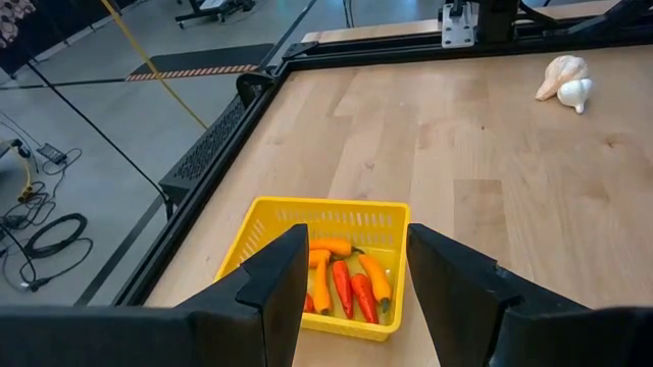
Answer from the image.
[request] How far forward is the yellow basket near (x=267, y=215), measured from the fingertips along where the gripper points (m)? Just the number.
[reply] 0.205
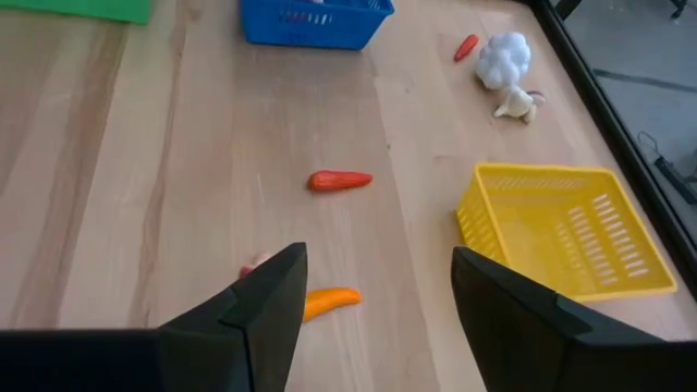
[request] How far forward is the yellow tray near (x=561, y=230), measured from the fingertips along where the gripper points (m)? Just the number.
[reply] 0.213
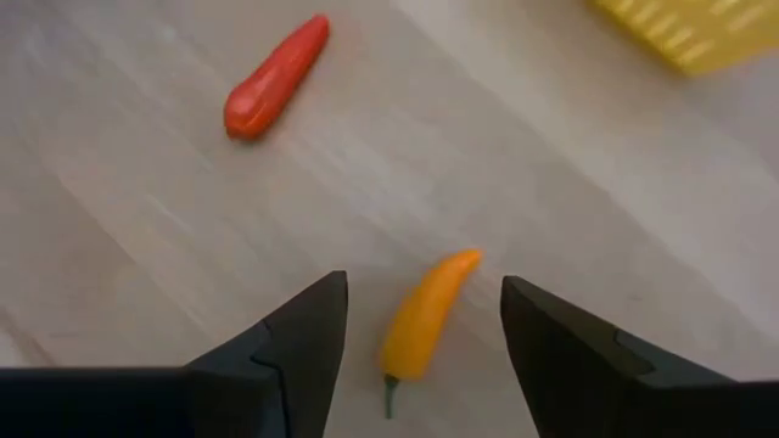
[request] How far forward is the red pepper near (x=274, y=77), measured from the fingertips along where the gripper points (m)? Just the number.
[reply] 0.055
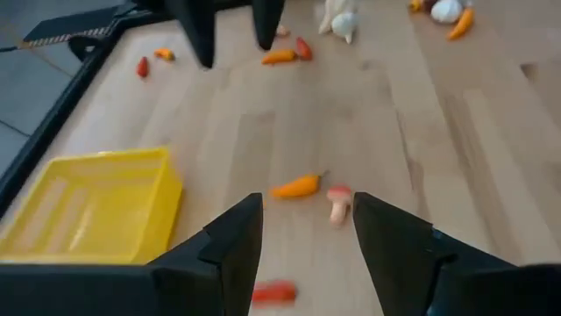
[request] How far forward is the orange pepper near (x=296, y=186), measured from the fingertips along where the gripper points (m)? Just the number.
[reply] 0.159
